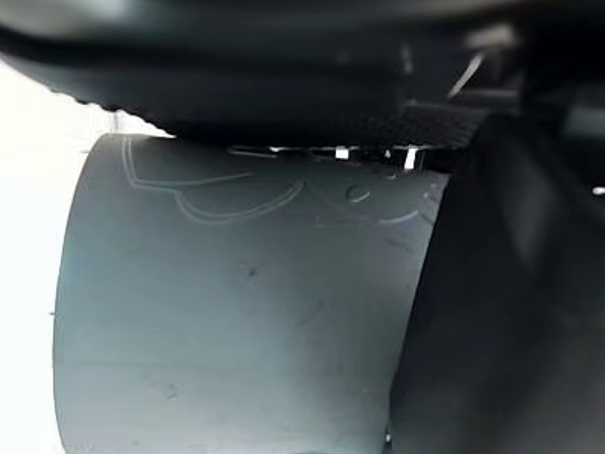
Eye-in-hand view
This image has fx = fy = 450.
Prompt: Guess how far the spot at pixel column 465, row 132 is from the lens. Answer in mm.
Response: 67mm from the camera.

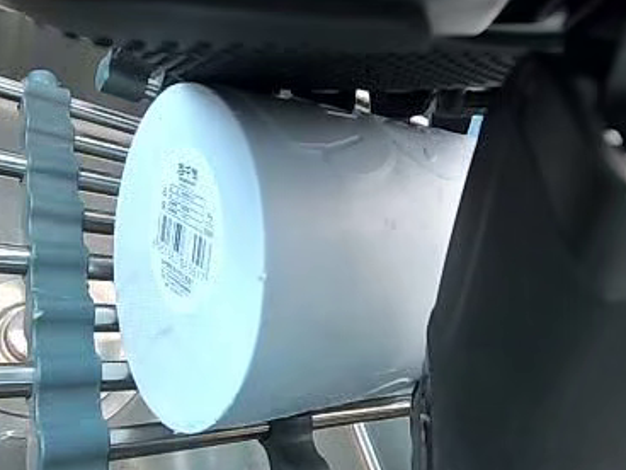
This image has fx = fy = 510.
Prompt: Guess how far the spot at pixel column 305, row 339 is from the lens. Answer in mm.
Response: 79mm from the camera.

